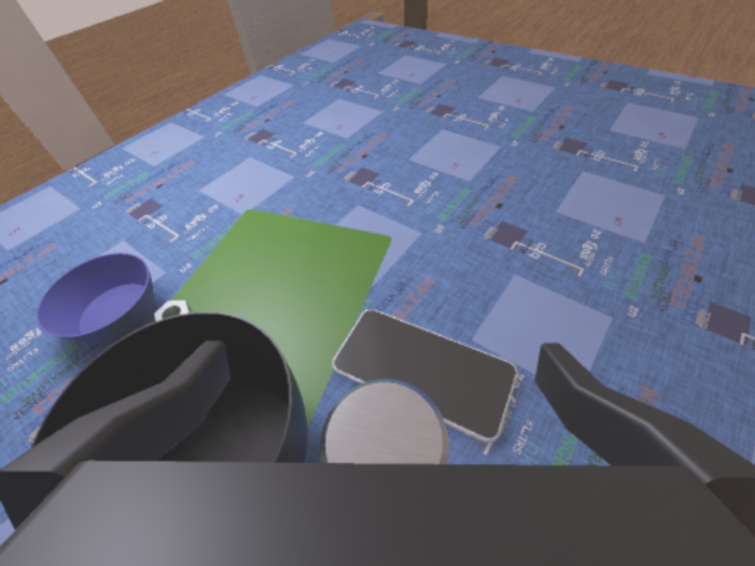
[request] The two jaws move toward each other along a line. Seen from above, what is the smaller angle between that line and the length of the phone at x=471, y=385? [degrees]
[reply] 27°
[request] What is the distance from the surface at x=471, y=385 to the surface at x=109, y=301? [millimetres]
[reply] 408 mm
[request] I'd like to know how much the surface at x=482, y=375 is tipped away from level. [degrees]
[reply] 0°
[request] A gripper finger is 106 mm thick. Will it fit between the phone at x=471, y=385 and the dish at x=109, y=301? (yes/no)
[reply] yes
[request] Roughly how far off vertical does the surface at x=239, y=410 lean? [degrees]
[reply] 90°
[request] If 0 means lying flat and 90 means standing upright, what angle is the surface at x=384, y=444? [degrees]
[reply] 0°
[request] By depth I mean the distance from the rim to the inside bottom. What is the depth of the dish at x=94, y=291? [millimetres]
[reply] 37 mm
